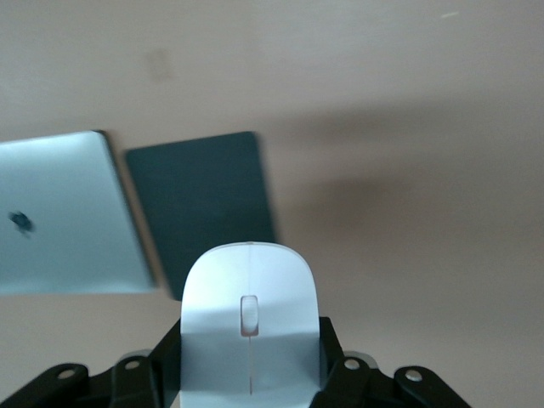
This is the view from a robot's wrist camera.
Taking 0.1 m as the threshold, is the spot at (280,385) beyond it from the camera?
=> yep
Work out how much farther the spot at (168,170) lies from the camera than the spot at (412,87) does. Give it in m.
=> 0.073
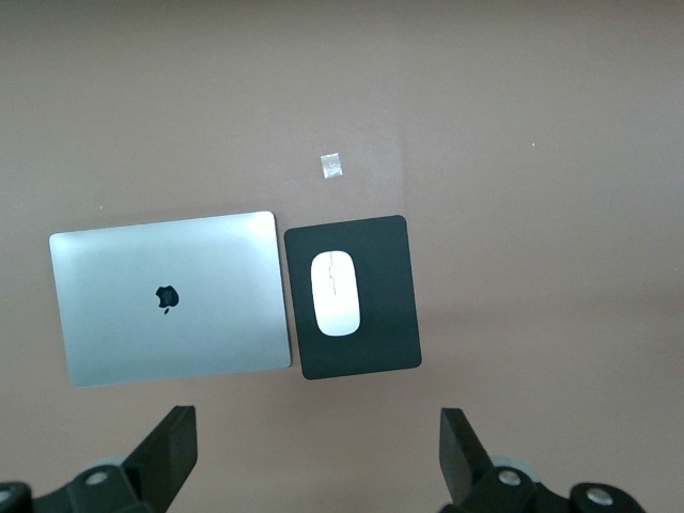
Taking 0.3 m as the threshold, is the spot at (375,80) beyond it from the camera?
=> yep
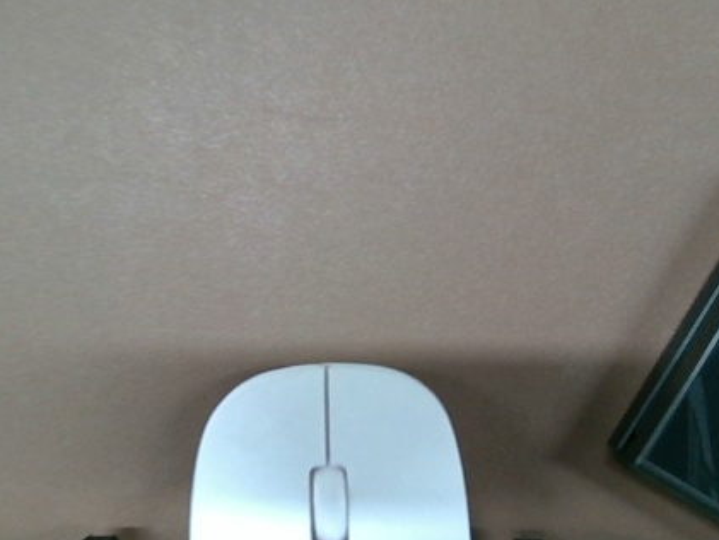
Taking 0.1 m as the threshold, is the spot at (603,166) beyond it from the camera?
=> yep
